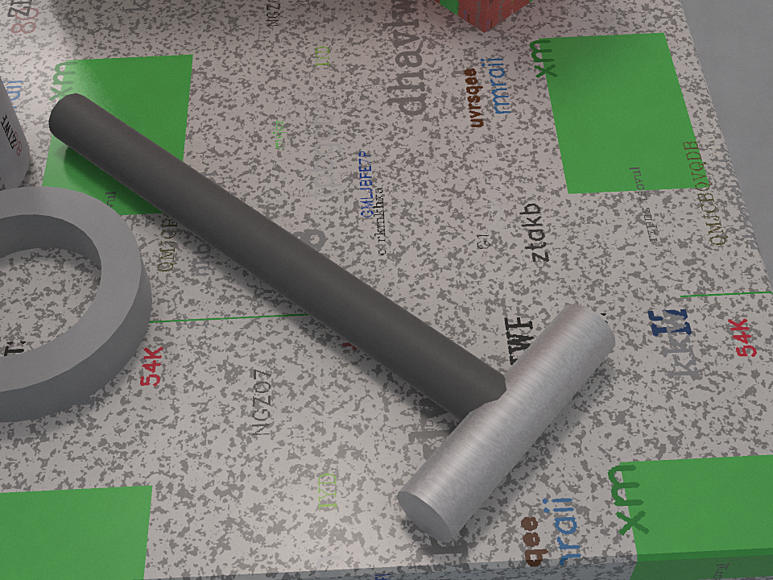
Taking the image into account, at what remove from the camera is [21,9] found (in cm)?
60.5

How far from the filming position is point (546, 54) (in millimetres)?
573

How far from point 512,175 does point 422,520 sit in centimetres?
19.0

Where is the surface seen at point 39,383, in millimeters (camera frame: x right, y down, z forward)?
(-139, 37, 429)

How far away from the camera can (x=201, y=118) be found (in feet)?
1.80

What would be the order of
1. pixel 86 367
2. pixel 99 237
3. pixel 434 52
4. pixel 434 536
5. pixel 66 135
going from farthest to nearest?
pixel 434 52 > pixel 66 135 > pixel 99 237 > pixel 86 367 > pixel 434 536

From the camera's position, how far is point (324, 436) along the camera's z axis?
43.9cm

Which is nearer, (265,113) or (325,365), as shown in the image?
(325,365)

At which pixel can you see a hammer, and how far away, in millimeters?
(366, 322), 444 millimeters

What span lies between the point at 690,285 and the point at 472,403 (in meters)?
0.13

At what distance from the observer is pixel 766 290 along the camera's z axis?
478 millimetres

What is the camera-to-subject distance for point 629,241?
1.628 feet

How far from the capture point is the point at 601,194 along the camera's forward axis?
51.3 cm

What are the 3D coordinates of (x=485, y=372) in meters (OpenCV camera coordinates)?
(0.039, 0.033, 0.427)

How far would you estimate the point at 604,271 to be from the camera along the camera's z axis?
486 millimetres

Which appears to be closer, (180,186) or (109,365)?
(109,365)

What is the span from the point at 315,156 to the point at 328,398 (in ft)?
0.46

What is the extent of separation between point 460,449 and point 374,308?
7.4 cm
